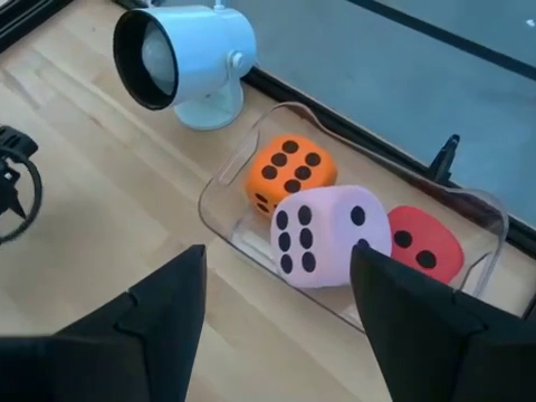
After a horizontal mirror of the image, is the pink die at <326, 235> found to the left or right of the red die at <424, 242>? Right.
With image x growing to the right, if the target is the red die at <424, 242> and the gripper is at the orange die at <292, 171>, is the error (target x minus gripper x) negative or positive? Positive.
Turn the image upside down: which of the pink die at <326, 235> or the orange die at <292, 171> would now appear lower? The orange die.
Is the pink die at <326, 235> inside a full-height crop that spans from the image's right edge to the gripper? Yes.
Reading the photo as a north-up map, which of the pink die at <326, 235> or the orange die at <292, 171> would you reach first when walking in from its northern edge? The orange die.
